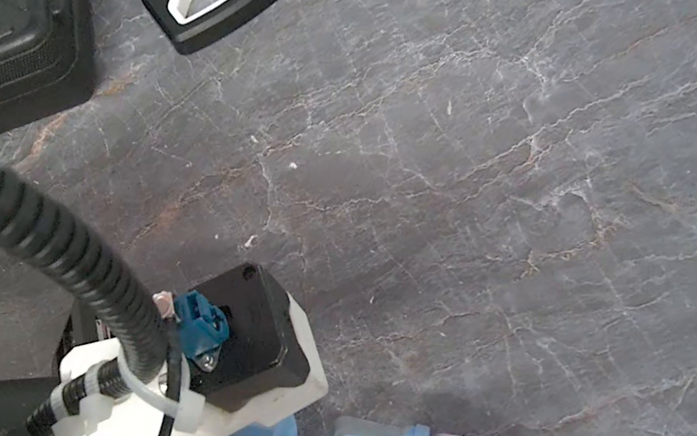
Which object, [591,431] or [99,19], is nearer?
[591,431]

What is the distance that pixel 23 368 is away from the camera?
0.29m

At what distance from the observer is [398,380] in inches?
10.81

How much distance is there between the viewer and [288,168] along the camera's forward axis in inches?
12.86

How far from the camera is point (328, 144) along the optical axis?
0.33 m

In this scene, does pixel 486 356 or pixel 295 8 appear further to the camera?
pixel 295 8

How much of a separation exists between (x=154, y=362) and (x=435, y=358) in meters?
0.18

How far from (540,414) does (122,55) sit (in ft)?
1.04

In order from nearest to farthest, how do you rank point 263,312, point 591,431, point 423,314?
point 263,312, point 591,431, point 423,314

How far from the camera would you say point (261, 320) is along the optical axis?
6.15 inches

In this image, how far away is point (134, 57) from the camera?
373mm

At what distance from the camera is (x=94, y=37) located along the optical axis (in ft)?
1.26

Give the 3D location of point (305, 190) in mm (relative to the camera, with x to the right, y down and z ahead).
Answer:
(-26, -13, 320)

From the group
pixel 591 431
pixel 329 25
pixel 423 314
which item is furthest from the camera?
pixel 329 25

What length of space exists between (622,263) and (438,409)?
102 millimetres

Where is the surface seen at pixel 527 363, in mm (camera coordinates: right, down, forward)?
(78, 62, 273)

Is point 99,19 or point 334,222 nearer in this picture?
point 334,222

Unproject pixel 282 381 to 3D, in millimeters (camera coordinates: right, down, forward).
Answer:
(-20, 44, 160)

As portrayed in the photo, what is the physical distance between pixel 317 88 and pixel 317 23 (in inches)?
1.67

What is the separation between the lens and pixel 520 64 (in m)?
0.34

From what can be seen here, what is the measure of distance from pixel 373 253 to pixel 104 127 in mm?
191

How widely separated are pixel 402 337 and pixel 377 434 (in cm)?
5.3

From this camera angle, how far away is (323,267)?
301 millimetres
